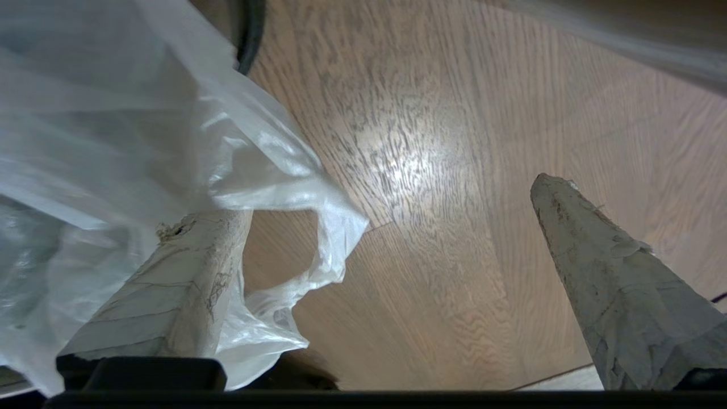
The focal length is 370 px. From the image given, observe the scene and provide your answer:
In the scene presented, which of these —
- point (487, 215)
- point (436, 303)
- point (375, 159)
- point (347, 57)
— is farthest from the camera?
point (436, 303)

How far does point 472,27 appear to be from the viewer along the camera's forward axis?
401mm

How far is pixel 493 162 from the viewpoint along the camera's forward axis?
518mm

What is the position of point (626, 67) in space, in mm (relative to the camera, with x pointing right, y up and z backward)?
(335, 178, -462)

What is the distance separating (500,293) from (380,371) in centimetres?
32.2

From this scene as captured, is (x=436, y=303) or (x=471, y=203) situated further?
(x=436, y=303)

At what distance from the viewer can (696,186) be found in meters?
0.62

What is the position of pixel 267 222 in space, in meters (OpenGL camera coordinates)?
(-0.137, -0.022, -0.510)

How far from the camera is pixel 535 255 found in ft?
2.15

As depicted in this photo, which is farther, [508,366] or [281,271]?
[508,366]

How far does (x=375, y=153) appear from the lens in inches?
18.80

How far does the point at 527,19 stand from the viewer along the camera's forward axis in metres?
0.41

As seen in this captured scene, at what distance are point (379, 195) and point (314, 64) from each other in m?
0.20

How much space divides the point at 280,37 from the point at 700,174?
69.4cm

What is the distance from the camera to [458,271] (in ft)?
2.13

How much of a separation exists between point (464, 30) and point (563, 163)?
0.26 meters

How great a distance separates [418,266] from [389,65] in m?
0.34

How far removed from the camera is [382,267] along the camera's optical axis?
2.005 feet

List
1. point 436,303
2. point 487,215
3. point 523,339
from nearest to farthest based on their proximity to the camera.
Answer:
point 487,215 < point 436,303 < point 523,339

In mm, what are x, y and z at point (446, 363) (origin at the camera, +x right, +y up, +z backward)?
(187, -361, -837)

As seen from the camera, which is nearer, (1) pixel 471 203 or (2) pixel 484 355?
(1) pixel 471 203

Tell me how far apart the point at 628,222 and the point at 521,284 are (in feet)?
0.70

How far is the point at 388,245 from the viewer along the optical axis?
582 millimetres
